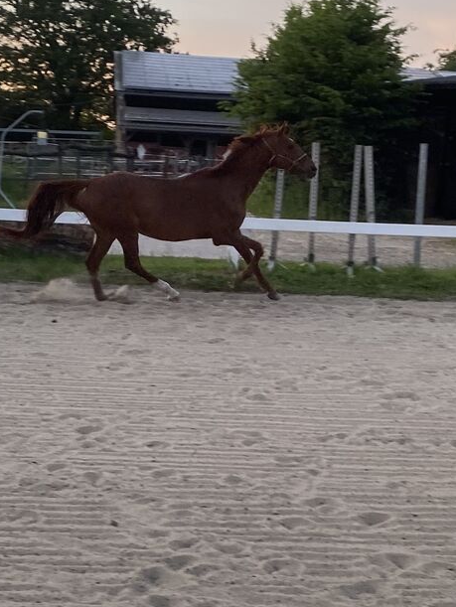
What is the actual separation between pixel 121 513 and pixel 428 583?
138 centimetres

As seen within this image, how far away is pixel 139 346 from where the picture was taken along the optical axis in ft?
24.2

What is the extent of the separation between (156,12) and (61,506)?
202 ft

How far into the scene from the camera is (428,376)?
6.64m

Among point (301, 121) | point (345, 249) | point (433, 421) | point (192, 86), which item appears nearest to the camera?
point (433, 421)

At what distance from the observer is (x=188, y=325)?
834cm

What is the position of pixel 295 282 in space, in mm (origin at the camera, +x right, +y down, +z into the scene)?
(870, -268, 10998)

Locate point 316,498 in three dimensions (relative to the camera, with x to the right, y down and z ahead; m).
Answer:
(0.43, 0.94, 4.10)

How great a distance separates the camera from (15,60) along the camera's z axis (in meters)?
55.8

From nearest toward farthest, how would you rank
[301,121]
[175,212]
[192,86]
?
[175,212] < [301,121] < [192,86]

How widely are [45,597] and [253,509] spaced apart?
1167 mm

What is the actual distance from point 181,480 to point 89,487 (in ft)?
1.50

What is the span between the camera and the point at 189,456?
182 inches

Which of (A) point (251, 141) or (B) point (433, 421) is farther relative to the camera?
(A) point (251, 141)

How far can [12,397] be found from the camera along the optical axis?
5655 mm

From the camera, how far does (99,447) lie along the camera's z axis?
4709 millimetres

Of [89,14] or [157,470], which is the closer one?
[157,470]

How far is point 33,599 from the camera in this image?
121 inches

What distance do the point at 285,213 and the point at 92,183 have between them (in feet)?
18.8

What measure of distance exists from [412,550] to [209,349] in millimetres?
3931

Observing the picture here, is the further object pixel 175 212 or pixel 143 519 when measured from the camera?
pixel 175 212

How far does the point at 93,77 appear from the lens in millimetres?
57163

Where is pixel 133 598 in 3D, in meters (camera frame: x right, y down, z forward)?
(-0.34, 1.08, 3.11)
